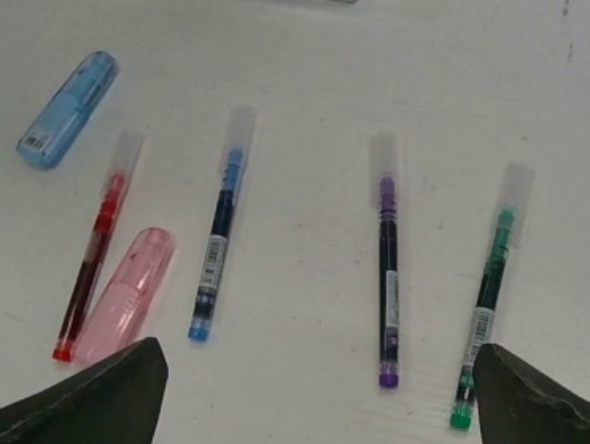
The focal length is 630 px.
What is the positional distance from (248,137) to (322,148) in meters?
0.046

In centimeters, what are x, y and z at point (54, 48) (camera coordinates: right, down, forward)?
(-16.2, -11.6, 44.8)

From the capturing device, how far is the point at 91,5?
0.457m

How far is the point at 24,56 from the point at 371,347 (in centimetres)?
31.6

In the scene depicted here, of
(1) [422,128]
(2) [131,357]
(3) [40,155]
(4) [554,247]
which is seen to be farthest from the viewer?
(3) [40,155]

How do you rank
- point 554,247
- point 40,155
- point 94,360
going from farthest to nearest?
point 40,155 → point 94,360 → point 554,247

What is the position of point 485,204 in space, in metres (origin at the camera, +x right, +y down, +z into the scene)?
(0.101, -0.009, 0.327)

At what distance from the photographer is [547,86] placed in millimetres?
348

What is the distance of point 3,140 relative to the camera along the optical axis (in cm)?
42.3

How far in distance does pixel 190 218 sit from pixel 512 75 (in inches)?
7.94

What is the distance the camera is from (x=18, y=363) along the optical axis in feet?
1.156

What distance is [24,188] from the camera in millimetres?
403

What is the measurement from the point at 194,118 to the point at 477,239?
18.7cm

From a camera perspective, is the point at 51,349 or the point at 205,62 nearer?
the point at 51,349

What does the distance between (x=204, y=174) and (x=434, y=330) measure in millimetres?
164

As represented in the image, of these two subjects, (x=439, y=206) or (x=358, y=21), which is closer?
(x=439, y=206)

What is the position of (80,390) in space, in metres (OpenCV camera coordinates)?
(-0.037, 0.029, 0.108)

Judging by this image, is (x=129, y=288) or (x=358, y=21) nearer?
(x=129, y=288)

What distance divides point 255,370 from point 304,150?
13.0 centimetres

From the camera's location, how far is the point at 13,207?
0.399 m

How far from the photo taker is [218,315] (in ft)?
1.101

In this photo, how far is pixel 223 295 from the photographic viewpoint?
13.39 inches

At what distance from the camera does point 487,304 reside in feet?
0.979
